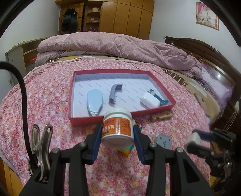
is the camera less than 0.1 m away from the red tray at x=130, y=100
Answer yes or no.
No.
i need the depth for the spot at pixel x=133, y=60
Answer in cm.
66.8 cm.
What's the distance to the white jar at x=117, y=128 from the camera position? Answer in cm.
9.9 cm.
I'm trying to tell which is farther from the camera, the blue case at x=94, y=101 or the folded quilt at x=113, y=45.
The folded quilt.
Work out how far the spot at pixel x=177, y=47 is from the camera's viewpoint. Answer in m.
1.389 m.
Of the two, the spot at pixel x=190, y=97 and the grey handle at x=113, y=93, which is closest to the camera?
The grey handle at x=113, y=93.
